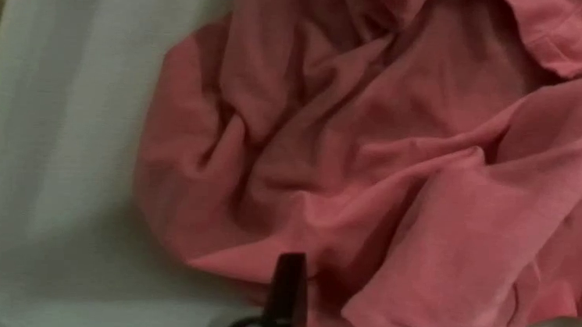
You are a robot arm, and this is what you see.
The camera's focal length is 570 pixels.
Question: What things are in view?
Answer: pinkish-red cloth, pale surface, dark gripper part

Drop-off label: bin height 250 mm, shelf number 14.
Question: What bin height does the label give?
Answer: 250 mm

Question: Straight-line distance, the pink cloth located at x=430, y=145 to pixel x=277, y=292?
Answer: 12.3cm.

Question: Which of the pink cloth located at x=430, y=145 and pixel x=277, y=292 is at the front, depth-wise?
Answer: Pixel x=277, y=292.

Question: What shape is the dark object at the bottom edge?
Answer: narrow and upright, like a bar

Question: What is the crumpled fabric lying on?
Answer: a pale, whitish surface

